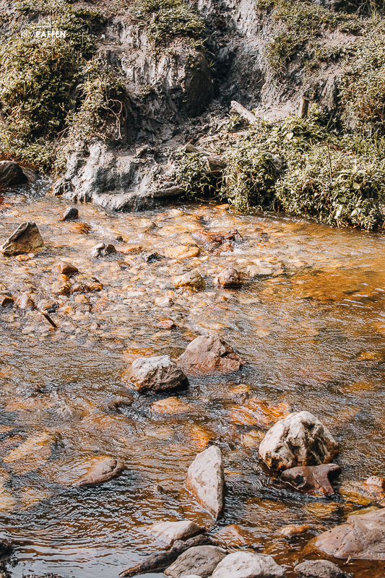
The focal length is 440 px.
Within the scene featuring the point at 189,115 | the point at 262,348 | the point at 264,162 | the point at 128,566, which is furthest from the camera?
the point at 189,115

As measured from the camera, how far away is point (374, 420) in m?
3.18

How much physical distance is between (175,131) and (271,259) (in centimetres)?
583

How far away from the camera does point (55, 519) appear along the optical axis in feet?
7.44

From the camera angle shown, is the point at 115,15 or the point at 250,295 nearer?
the point at 250,295

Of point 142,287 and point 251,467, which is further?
point 142,287

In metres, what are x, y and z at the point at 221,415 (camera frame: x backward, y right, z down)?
(-3.23, 0.21, 0.94)

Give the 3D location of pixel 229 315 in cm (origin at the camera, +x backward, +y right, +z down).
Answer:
(-491, 41, 30)

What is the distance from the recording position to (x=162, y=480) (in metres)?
2.59

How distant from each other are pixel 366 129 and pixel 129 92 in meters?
5.60

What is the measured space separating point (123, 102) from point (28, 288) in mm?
6516

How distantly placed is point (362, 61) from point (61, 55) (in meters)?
6.89

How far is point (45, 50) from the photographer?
10.2m

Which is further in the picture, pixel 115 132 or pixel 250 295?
pixel 115 132

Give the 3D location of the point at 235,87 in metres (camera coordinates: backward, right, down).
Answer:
(-12.12, 1.20, -5.60)

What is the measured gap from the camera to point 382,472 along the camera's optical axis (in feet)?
8.77

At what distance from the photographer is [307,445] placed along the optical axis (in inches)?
104

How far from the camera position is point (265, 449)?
2721 millimetres

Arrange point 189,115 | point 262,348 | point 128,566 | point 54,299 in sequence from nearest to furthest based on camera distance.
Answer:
point 128,566, point 262,348, point 54,299, point 189,115

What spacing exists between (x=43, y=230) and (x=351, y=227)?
5.41 metres

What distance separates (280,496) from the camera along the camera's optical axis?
2508 mm

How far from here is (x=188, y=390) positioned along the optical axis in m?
3.53

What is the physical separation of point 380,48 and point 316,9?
9.66 ft
